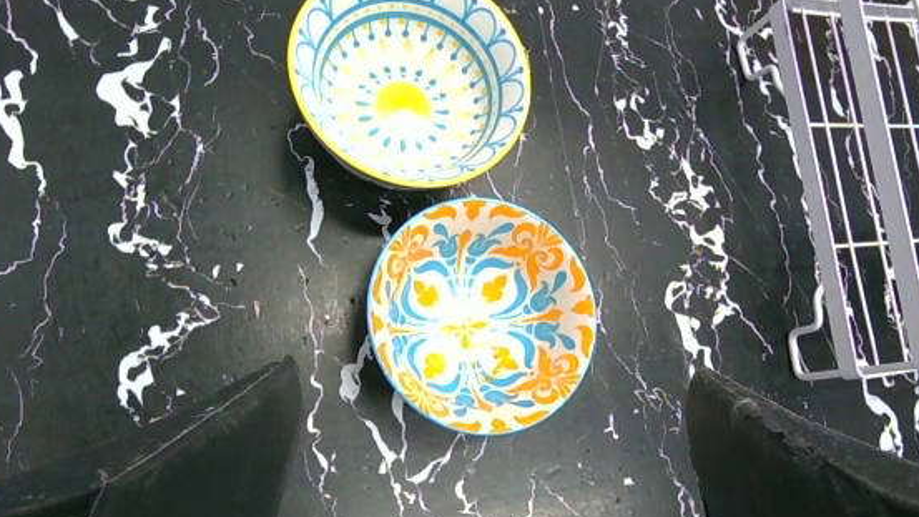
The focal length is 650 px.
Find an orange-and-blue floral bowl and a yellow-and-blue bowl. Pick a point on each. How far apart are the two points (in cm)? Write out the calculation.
Orange-and-blue floral bowl: pixel (481, 316), depth: about 37.4 cm
Yellow-and-blue bowl: pixel (407, 72), depth: about 36.9 cm
Gap across the image: about 14.5 cm
Depth gap = 37.4 - 36.9 = 0.5 cm
Straight-line distance = sqrt(gap across the image^2 + depth gap^2) = sqrt(14.5^2 + 0.5^2) = 14.5 cm
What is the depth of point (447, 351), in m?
0.364
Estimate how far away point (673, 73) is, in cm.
46.1
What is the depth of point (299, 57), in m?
0.312
